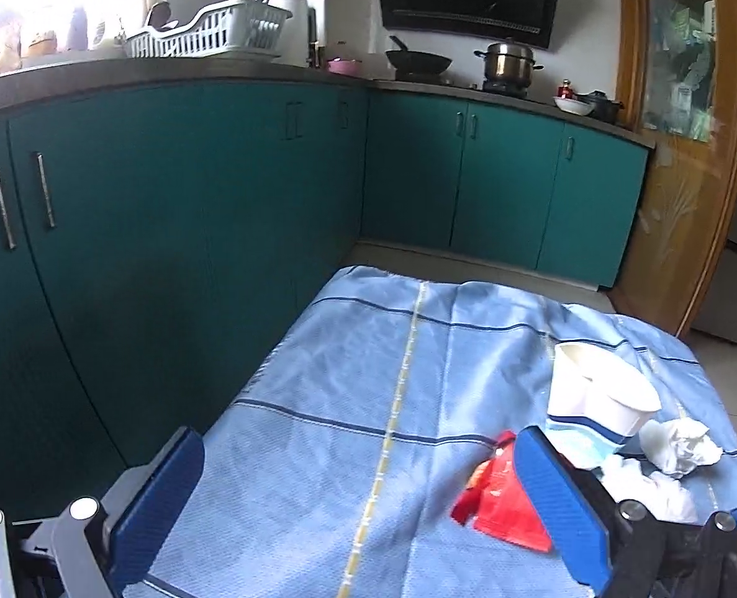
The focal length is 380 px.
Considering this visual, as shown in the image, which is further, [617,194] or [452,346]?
[617,194]

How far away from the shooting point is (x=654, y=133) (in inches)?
47.79

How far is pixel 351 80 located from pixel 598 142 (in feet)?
3.364

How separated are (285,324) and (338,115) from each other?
713mm

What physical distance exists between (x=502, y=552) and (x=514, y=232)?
1.572 m

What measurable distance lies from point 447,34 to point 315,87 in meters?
1.166

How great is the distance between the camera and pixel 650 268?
123.0 centimetres

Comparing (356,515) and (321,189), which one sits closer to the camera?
(356,515)

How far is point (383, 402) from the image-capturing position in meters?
0.299

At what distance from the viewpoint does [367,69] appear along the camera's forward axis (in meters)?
1.803

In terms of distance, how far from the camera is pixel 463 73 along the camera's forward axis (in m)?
1.692

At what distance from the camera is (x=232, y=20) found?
2.108 ft

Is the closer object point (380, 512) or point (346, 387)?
point (380, 512)

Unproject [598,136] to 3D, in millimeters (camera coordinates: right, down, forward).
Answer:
(955, -691, 1278)

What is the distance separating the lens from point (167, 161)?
20.08 inches

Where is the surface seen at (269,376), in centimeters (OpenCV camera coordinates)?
(-8.4, 6.6, 31.4)

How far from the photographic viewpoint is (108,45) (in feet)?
2.351
